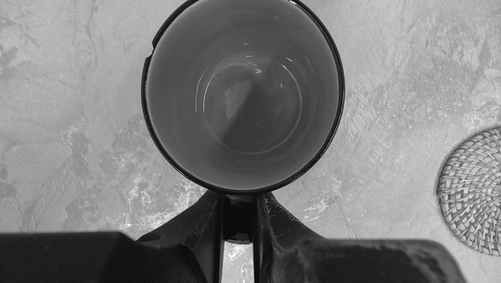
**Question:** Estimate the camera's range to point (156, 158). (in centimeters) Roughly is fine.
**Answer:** The depth is 21 cm.

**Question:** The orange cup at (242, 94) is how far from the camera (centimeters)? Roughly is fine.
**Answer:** Estimated at 15 cm.

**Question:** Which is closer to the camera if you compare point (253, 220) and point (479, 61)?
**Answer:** Point (253, 220), I think.

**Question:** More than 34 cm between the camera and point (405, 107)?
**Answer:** no

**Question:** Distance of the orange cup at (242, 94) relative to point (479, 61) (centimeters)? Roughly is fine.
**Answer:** Somewhere around 20 cm.

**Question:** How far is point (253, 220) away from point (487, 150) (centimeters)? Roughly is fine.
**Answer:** The distance is about 21 cm.

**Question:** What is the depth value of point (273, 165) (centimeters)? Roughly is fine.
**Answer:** The camera is 13 cm from point (273, 165).

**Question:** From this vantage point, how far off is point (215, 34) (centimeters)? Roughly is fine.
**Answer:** I'd say 12 cm.

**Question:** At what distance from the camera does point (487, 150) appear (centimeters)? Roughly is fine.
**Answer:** 20 cm from the camera.

